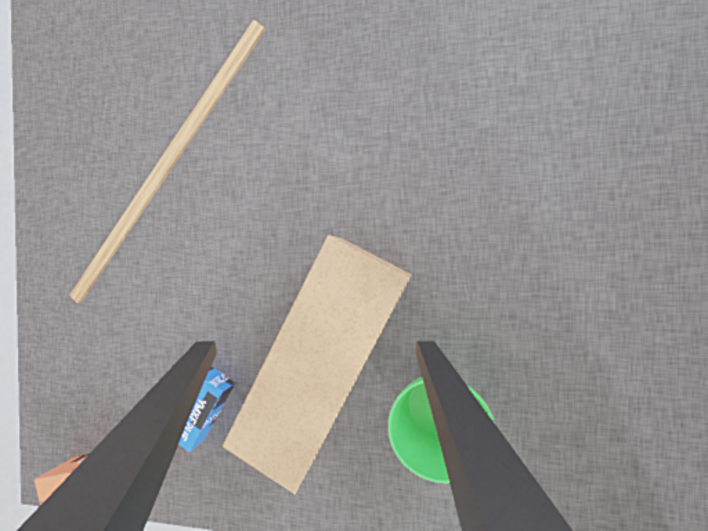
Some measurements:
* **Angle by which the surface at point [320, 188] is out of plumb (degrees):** 90°
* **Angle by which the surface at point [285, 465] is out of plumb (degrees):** 90°
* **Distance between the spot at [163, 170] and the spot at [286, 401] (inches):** 8.5 in
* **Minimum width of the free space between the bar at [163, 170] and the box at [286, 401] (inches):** 6.1 in
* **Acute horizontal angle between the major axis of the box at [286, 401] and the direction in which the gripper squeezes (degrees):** 63°
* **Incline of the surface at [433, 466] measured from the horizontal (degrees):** 79°
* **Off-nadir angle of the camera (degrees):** 11°
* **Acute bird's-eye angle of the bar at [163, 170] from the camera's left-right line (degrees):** 51°
